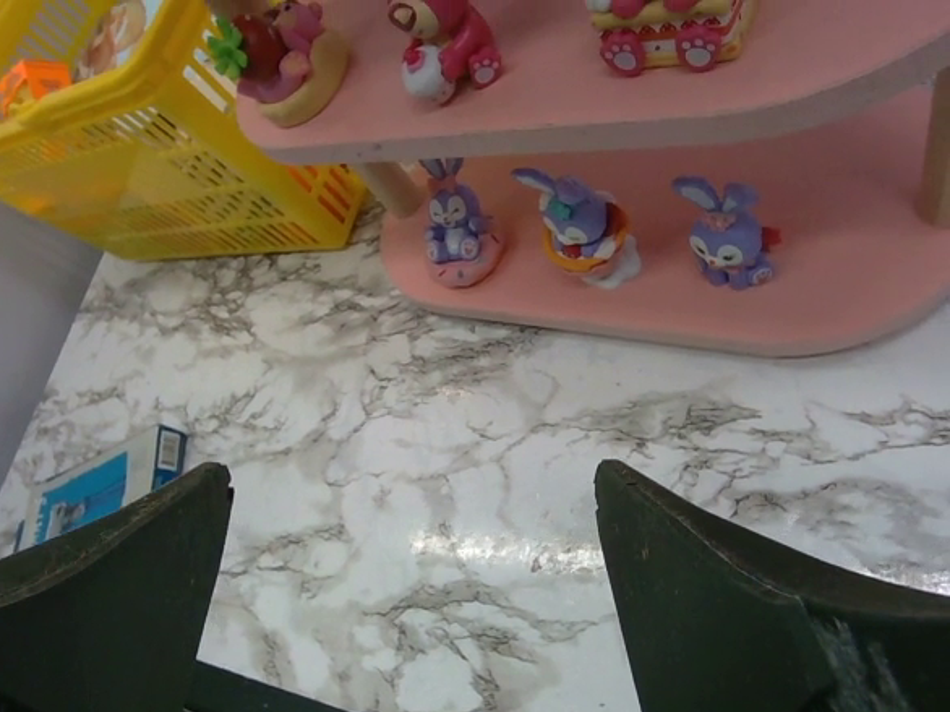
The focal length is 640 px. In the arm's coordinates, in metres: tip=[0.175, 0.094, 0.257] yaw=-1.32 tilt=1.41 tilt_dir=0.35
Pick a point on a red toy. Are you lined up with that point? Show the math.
Red toy: at (451, 49)
Going straight down, the gripper lands at: (659, 623)
Offset right in the image ≈ 0.002 m
Offset up in the image ≈ 0.197 m
Image right, in the arm's axes = (cos(yaw), sin(yaw)) = (cos(-1.32), sin(-1.32)) = (0.248, -0.969)
Image up, in the arm's axes = (-sin(yaw), cos(yaw)) = (0.969, 0.248)
Move = offset right × image right + offset up × image up = 0.002 × (0.248, -0.969) + 0.197 × (0.969, 0.248) = (0.191, 0.047) m
New position = tip + move = (0.175, 0.094) + (0.191, 0.047) = (0.366, 0.141) m
Distance to move = √(0.191² + 0.047²) = 0.197 m
Lined up (within 0.02 m)? 0.197 ≥ 0.02, so no
